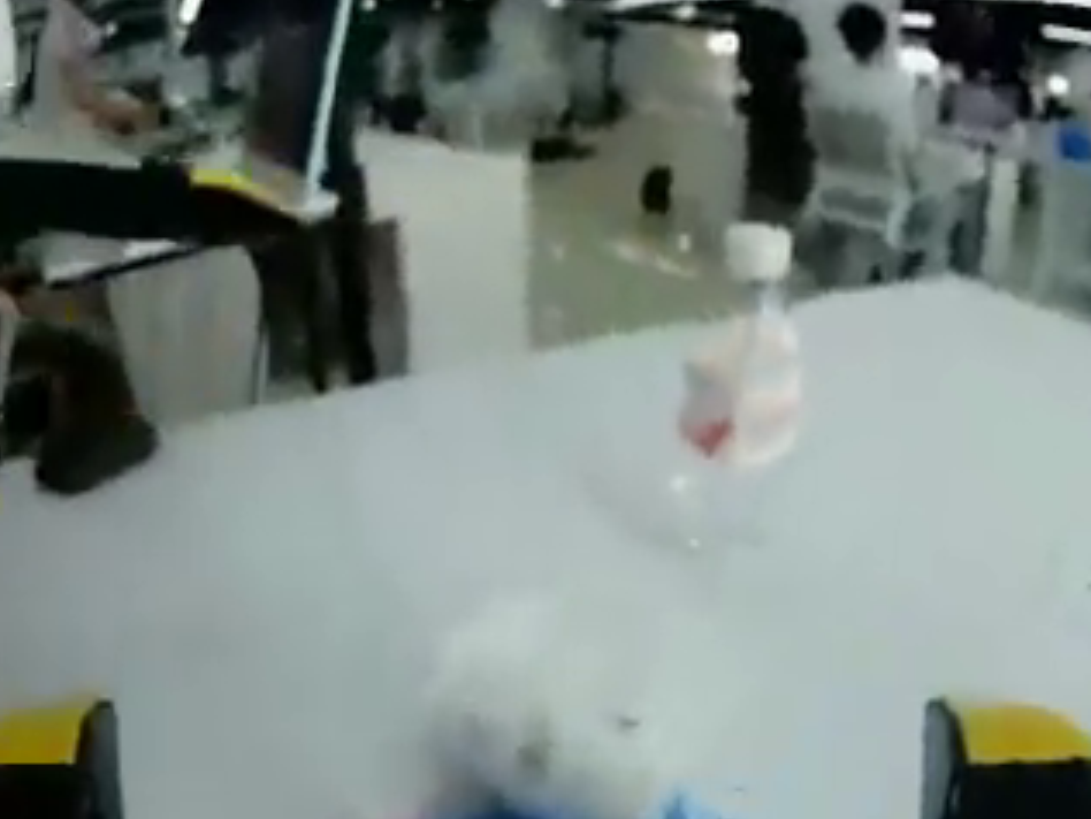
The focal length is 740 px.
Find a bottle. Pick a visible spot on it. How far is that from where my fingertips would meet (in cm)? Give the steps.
Where the fingertips would meet: pixel (577, 690), depth ~ 12.8 cm
Bottle: pixel (744, 378), depth ~ 33.7 cm
Ahead = object depth - fingertip depth = 33.7 - 12.8 = 20.9 cm
Right of the fingertips ~ 9.7 cm
Down from the fingertips ~ -6.1 cm
Distance = sqrt(ahead**2 + right**2 + down**2) = sqrt(20.9**2 + 9.7**2 + (-6.1)**2) = 23.8 cm
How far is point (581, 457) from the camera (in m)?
0.49
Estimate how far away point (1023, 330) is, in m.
0.73
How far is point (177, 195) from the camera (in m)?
0.24
